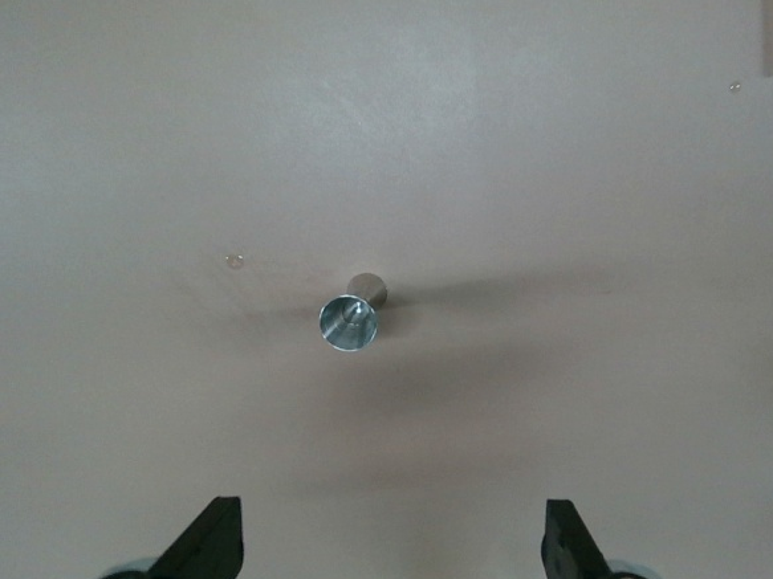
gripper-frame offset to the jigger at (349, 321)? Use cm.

left by 5.6 cm, up by 3.2 cm, forward by 26.7 cm

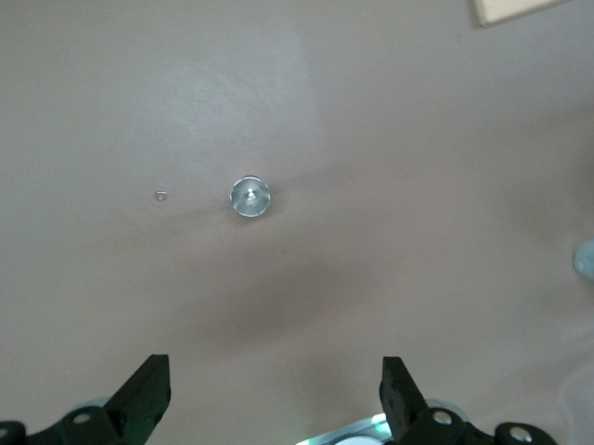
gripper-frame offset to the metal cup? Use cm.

left by 5.3 cm, up by 7.4 cm, forward by 28.4 cm

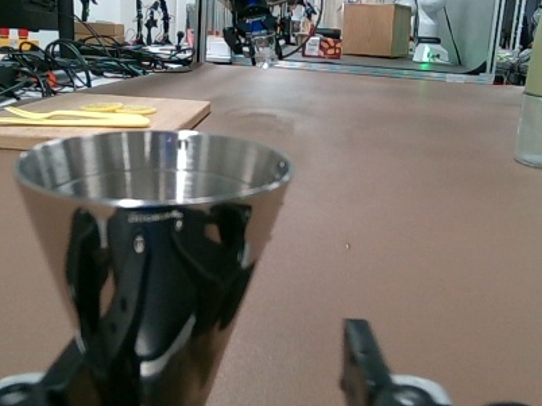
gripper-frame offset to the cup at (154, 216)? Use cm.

left by 0.4 cm, up by 6.0 cm, back by 9.0 cm

